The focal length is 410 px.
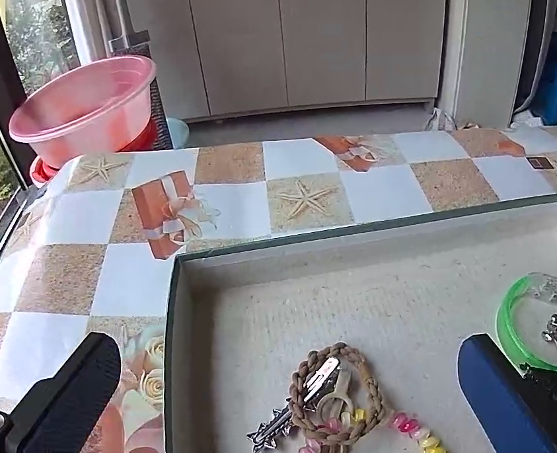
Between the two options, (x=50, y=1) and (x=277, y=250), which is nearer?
(x=277, y=250)

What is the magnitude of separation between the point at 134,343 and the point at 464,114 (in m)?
1.433

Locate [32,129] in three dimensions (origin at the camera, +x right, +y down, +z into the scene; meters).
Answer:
(-0.610, -0.235, 0.856)

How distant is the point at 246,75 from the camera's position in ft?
4.468

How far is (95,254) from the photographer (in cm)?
28.4

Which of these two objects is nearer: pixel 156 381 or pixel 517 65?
pixel 156 381

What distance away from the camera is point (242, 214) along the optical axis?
31.4 centimetres

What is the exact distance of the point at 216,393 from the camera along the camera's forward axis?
0.675 feet

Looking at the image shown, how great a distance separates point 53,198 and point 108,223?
0.078m

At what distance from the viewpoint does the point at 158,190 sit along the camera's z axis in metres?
0.338

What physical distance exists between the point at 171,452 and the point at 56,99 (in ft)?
3.494

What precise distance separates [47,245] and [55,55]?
1198mm

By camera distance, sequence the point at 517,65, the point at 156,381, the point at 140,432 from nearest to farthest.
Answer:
the point at 140,432 < the point at 156,381 < the point at 517,65

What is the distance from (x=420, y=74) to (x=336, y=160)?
4.022 feet

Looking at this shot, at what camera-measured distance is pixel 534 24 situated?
108.0 cm

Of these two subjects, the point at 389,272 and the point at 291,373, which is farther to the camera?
the point at 389,272

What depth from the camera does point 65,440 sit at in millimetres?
73

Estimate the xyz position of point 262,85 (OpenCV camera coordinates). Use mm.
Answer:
(-58, -501, 1395)

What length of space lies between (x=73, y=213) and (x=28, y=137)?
58.3 cm

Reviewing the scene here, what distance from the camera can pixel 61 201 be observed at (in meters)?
0.330

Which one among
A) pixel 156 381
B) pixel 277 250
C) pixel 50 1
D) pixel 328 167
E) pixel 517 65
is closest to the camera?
pixel 156 381

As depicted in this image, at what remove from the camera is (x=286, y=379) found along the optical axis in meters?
0.209

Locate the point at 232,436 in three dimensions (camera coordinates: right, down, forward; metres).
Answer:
(-0.024, 0.107, 0.187)
